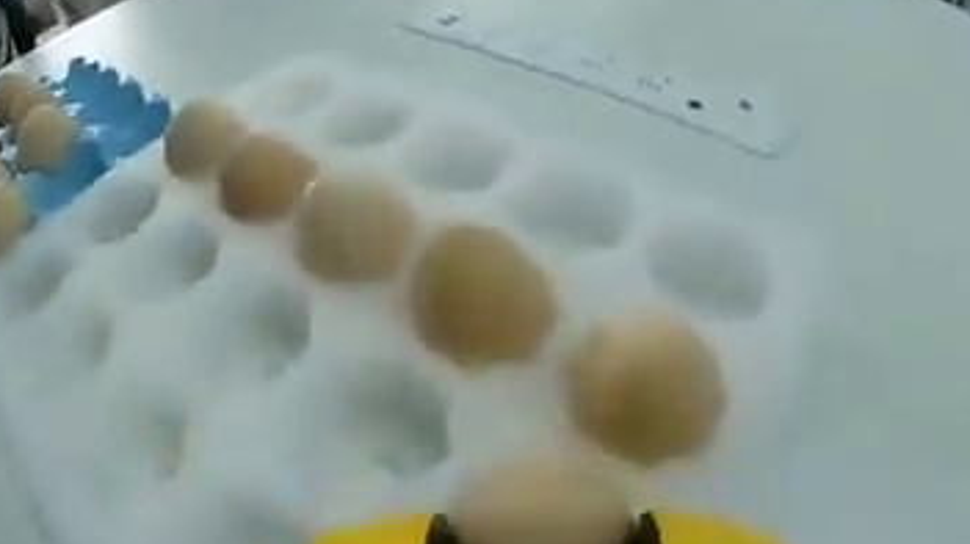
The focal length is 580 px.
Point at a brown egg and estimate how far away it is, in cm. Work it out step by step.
Pixel: (642, 376)
Edges: (570, 409), (718, 365)
Span in the image = sqrt((718 - 570)^2 + (409 - 365)^2) = 154 px
Physical span: about 3.8 cm
Depth = focal length * physical span / span in the image = 580 * 3.8 / 154 = 14.3 cm
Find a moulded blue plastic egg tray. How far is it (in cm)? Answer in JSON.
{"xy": [122, 117], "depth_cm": 27.4}
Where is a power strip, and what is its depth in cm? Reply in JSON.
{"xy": [736, 114], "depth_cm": 32.1}
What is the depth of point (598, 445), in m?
0.14
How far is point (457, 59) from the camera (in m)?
0.36
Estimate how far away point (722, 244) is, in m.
0.19
